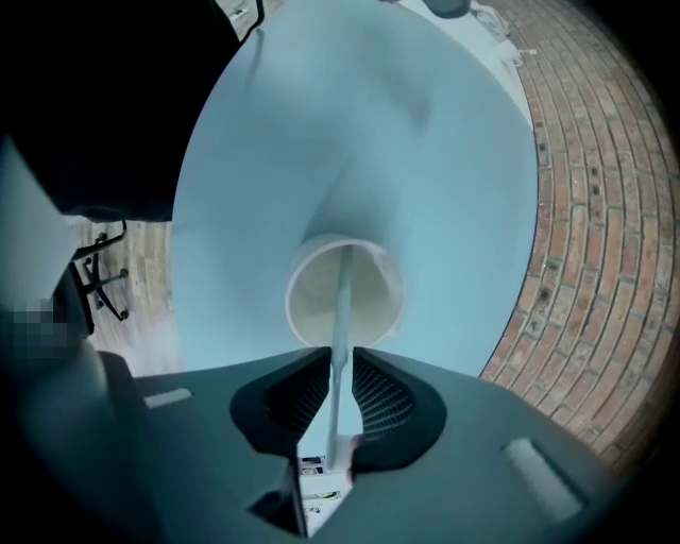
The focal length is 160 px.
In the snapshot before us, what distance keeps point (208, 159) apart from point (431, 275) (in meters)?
0.33

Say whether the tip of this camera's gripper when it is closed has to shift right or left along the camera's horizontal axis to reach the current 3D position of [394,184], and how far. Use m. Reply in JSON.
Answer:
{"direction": "right", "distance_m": 0.075}

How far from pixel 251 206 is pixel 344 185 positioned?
10.6cm

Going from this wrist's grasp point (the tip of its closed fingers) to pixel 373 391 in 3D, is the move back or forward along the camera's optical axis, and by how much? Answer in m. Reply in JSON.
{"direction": "back", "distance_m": 0.026}

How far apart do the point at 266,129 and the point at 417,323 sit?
0.34m

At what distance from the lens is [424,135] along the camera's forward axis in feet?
0.57

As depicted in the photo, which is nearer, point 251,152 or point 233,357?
point 251,152

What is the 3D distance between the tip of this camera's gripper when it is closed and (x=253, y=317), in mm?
127

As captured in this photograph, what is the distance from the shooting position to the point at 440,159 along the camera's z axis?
0.19m

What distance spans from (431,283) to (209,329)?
329 mm

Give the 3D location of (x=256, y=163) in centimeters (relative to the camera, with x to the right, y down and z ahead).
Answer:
(-9.1, -11.6, 14.3)

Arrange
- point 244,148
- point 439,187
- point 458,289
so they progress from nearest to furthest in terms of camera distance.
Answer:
point 244,148 < point 439,187 < point 458,289

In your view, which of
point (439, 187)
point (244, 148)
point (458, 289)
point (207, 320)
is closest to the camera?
point (244, 148)

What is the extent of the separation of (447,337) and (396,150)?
1.133ft

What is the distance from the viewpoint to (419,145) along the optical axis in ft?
0.58

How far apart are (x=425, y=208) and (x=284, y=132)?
0.664 ft

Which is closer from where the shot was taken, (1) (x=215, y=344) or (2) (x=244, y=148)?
(2) (x=244, y=148)

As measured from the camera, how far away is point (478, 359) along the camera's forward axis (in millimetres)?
361

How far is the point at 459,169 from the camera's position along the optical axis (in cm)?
20.0

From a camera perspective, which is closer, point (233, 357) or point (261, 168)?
point (261, 168)

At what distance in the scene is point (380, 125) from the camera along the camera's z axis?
161mm

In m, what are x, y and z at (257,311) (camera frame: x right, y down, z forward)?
(-0.102, 0.051, 0.181)

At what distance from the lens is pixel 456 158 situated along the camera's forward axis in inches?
7.67

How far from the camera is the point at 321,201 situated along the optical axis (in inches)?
6.67

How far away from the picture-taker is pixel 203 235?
14.7 centimetres

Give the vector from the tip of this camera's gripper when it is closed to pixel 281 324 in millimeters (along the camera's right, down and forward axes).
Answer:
(-70, 17, 86)

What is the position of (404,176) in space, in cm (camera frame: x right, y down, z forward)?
(8.2, -12.1, 18.4)
